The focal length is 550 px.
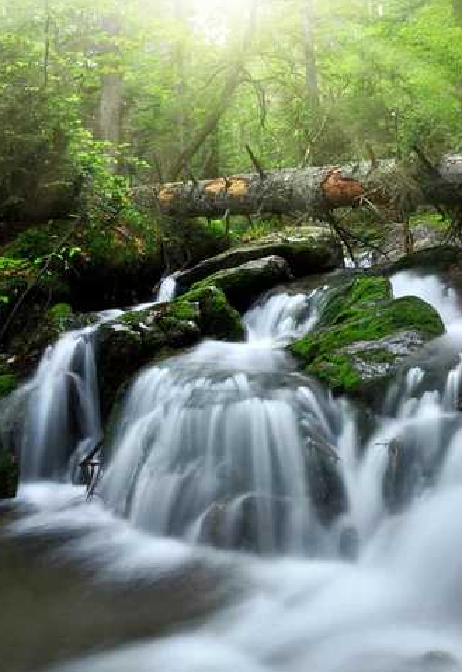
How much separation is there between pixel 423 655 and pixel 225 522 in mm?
1983

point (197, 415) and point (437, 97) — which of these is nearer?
point (197, 415)

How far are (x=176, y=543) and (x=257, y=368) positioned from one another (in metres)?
2.45

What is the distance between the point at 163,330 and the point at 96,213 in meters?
2.81

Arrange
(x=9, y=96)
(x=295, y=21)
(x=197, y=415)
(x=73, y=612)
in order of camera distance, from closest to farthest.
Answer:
(x=73, y=612)
(x=197, y=415)
(x=9, y=96)
(x=295, y=21)

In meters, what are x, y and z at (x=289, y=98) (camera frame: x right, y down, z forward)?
(1.59, -6.37, 14.88)

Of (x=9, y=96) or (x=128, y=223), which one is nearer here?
(x=9, y=96)

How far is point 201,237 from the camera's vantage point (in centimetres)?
1122

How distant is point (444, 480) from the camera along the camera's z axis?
4364 mm

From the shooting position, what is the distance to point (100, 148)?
9083 millimetres

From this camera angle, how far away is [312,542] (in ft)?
14.6

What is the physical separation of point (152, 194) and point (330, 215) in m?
3.67

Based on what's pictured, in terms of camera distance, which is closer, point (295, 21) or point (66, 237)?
point (66, 237)

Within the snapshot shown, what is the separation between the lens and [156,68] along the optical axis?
44.7 feet

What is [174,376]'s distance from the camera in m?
6.31

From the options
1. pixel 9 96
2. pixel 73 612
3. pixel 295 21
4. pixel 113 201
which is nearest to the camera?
pixel 73 612

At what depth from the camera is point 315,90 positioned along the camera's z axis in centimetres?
1470

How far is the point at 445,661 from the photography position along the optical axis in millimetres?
2961

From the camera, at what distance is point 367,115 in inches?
527

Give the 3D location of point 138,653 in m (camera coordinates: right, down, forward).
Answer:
(-0.56, 1.91, 3.27)

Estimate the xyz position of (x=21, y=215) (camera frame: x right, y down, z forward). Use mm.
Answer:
(-3368, -1943, 9014)

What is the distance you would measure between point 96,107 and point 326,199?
34.9 ft

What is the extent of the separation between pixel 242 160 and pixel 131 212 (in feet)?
25.4
